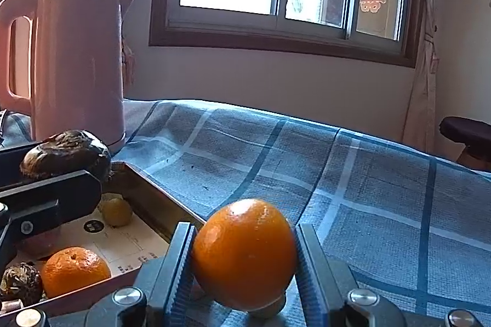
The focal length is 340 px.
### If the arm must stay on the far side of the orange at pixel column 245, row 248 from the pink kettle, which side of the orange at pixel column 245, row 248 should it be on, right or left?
Right

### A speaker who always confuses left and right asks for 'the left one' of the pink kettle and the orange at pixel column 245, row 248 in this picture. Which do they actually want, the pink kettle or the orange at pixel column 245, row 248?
The orange

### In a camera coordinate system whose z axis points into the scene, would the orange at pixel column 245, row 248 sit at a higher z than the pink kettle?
No

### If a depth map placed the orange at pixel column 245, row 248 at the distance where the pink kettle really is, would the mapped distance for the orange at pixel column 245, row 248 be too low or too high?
Too high

